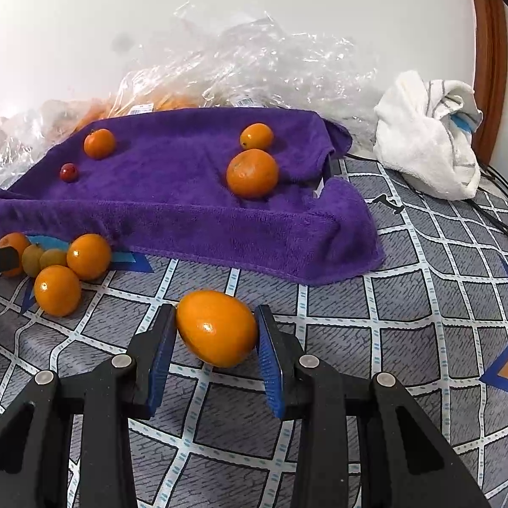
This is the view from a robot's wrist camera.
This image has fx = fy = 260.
In a mirrored, selfie-style preview of this shot, which way from the orange at [253, 169] is the small red fruit at [69, 171]: left or right? Answer: Right
To push the purple towel at [140, 189] off the farther of the photo's left and right edges, which side of it do I poke, right or left? Answer: Left
Assuming grippers parked at each side edge of the image and the closer one picks things up, will the right gripper pick up the white cloth at [421, 137]? Answer: Yes
